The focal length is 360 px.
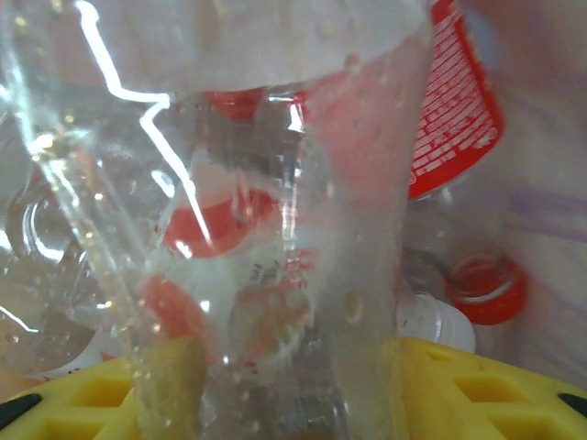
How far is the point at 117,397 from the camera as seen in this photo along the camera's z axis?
0.232 ft

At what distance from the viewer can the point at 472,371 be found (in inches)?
2.80

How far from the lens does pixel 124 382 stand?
7.1 centimetres

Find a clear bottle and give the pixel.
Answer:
(275, 229)

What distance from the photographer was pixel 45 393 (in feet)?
0.21

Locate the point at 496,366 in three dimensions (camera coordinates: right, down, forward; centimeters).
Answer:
(4.1, 3.0, 7.3)

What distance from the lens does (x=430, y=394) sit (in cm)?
6.8

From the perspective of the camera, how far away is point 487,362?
0.244 feet

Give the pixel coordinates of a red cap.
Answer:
[486, 289]

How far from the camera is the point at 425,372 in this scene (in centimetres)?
7.2

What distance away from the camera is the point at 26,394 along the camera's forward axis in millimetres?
65

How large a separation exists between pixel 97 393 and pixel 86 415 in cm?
1.2

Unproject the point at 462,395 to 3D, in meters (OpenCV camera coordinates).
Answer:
(0.030, 0.031, 0.063)
